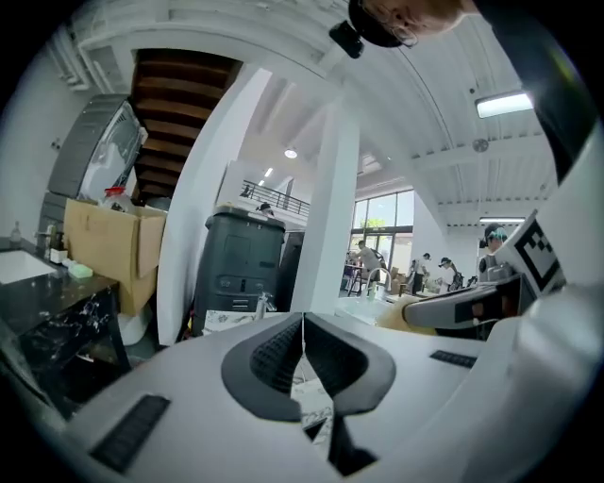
which is nearer, the surface at (416, 231) or the surface at (345, 116)
[1] the surface at (345, 116) [2] the surface at (416, 231)
-> [1]
What is the depth value of the surface at (270, 118)?
[1] 6.78 m [2] 3.58 m
-> [2]
I'm trying to figure out if the surface at (428, 223) or the surface at (176, 170) is closer to the camera. Which?
[1] the surface at (176, 170) [2] the surface at (428, 223)
-> [1]
